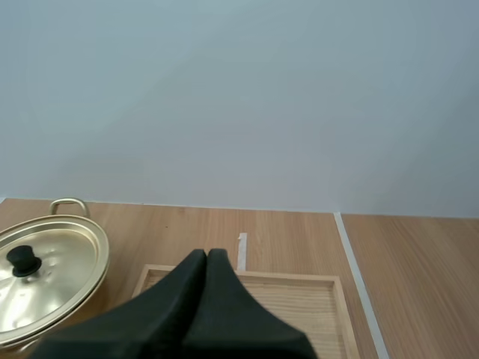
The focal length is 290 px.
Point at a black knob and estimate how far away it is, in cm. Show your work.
Pixel: (22, 258)
Edges: (18, 246), (30, 274)
Apparent size = sqrt((30 - 18)^2 + (274 - 246)^2) = 30 px
Physical size ≈ 3.3 cm
Distance = focal length * physical size / apparent size = 290 * 3.3 / 30 = 31.9 cm
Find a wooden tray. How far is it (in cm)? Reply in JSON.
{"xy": [310, 302], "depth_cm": 36.4}
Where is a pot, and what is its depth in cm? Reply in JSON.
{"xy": [54, 254], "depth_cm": 33.8}
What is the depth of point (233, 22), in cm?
34.0
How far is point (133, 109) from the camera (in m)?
0.417
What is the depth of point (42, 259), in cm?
32.9
